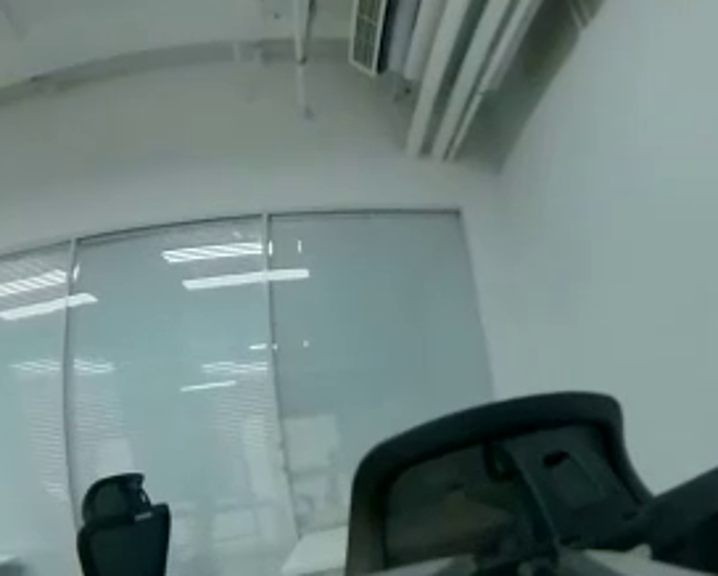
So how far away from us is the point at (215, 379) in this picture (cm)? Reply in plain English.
From the viewpoint of this photo, the point at (215, 379) is 248 cm away.
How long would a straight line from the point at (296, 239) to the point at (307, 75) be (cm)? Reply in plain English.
In the real scene, the point at (296, 239) and the point at (307, 75) are separated by 153 cm, point to point.
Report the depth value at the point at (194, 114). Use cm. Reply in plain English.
The range from the camera to the point at (194, 114) is 315 cm.
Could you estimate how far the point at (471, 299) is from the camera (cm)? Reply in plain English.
The picture puts the point at (471, 299) at a depth of 278 cm.
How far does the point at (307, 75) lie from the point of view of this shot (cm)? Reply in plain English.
The point at (307, 75) has a depth from the camera of 338 cm.
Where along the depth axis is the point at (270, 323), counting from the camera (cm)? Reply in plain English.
Seen from the camera, the point at (270, 323) lies at a depth of 263 cm.
